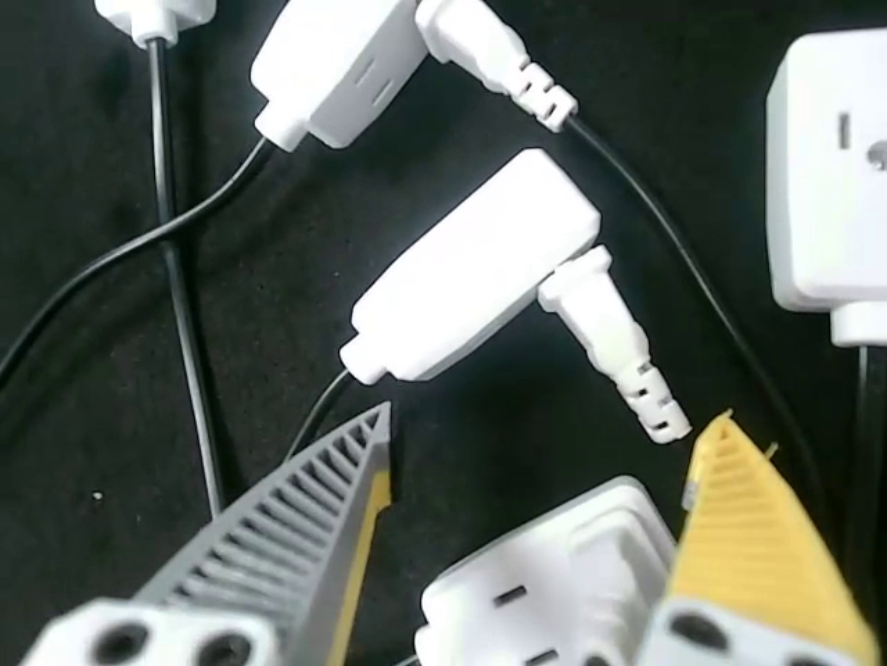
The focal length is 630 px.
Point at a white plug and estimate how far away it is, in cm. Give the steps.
Position in the image: (617, 347)
Opposite edges: (567, 262), (647, 433)
Size in the image = sqrt((647 - 567)^2 + (433 - 262)^2) = 189 px
Actual size ≈ 3.7 cm
Distance from the camera = focal length * actual size / size in the image = 630 * 3.7 / 189 = 12.3 cm
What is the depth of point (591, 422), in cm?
13.2
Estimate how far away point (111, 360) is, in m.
0.17
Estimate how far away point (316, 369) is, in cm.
15.0
